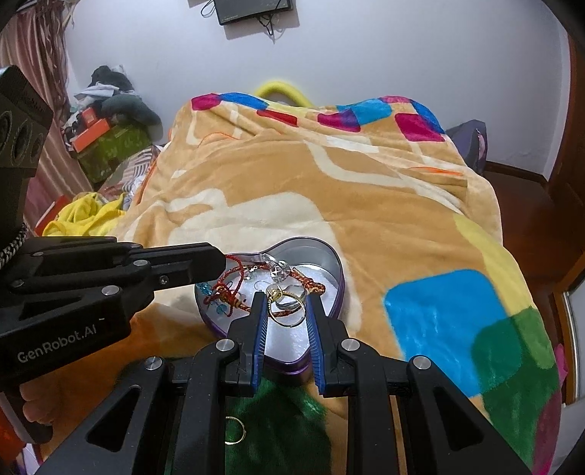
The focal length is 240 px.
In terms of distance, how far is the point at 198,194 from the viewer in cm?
27.7

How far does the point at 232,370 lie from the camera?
2.60 inches

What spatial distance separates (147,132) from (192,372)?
1921 millimetres

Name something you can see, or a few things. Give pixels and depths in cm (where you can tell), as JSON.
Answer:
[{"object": "red cord bracelet", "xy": [229, 283]}, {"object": "gold ring", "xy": [288, 310]}, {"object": "heart-shaped metal tin", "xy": [321, 253], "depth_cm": 16.6}, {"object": "blanket", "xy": [367, 203], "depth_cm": 22.9}]

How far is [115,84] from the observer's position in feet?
3.338

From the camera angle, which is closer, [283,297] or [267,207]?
[283,297]

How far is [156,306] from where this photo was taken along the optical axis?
16.7cm

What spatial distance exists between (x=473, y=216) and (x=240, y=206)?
358 mm

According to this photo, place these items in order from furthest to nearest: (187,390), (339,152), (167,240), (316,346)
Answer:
(339,152) > (167,240) > (316,346) > (187,390)

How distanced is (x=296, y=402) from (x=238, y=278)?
0.307 ft

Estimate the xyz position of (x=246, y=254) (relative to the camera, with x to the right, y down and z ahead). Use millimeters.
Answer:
(-35, 13, 173)

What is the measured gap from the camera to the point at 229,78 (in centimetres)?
112.1

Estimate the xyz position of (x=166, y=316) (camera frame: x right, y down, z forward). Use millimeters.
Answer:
(-100, 63, 161)

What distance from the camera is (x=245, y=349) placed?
0.075m

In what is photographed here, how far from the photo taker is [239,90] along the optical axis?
46.32 inches

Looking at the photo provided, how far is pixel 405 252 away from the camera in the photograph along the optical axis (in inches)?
7.04

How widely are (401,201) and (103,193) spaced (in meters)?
1.174

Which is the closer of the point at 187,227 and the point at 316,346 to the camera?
the point at 316,346
